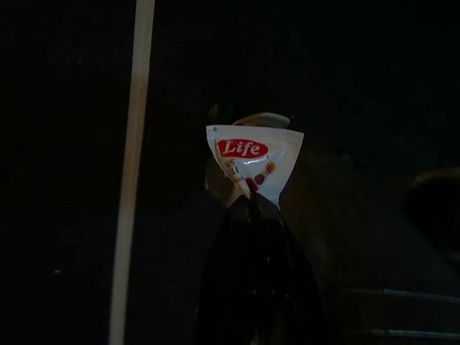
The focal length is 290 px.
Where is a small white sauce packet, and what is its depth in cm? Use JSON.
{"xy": [252, 160], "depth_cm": 11.7}
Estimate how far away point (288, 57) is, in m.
0.55
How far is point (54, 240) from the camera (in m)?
0.53
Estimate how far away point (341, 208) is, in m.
0.13
